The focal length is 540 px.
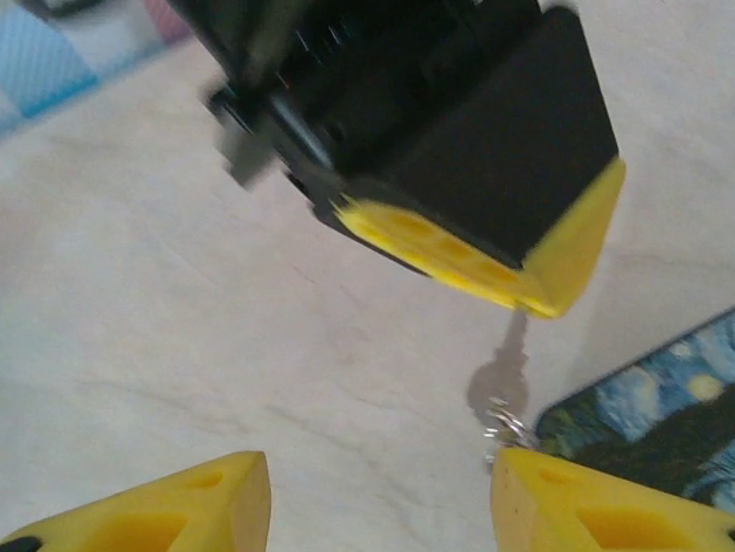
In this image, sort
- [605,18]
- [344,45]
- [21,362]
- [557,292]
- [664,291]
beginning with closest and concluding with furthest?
[344,45] < [557,292] < [664,291] < [21,362] < [605,18]

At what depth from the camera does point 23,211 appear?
0.464 m

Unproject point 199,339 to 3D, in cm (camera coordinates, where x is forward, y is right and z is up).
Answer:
(35.1, -11.0, -4.1)

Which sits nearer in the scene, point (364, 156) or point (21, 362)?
point (364, 156)

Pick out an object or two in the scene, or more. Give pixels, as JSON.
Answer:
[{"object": "key", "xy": [504, 373]}]

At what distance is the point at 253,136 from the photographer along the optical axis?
0.114m

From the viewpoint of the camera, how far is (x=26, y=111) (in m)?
0.588

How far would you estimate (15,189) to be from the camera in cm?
48.4

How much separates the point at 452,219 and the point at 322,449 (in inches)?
8.82

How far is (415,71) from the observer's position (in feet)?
0.345

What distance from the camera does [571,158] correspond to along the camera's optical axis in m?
0.110

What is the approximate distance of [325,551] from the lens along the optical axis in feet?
0.869

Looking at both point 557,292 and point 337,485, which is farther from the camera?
point 337,485

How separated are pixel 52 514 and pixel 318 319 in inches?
7.36

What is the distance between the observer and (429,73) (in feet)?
0.343

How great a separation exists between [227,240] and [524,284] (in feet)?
1.027

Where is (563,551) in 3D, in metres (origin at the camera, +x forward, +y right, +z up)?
(0.060, 0.022, -0.031)

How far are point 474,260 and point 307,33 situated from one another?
5.5 centimetres
